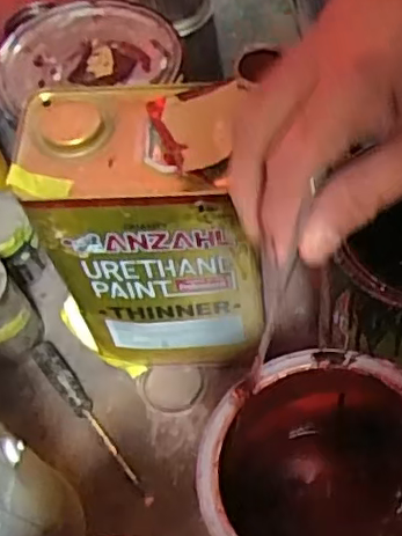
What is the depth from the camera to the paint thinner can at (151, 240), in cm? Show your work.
Edge pixels: (137, 85), (137, 365)
Actual span across the line of sight ≈ 23.7 cm
Span in the image = 365 - 85 = 280 px
Focal length ≈ 680 px
Depth = focal length · actual span / span in the image = 680 · 23.7 / 280 = 57.6 cm
